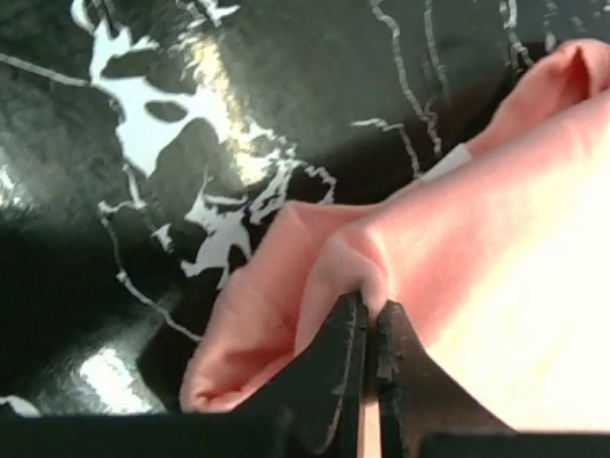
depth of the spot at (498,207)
Its depth is about 188 mm.

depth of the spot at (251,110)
Its depth is about 164 mm.

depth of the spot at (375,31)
Its depth is about 186 mm.

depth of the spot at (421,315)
Its depth is about 176 mm.

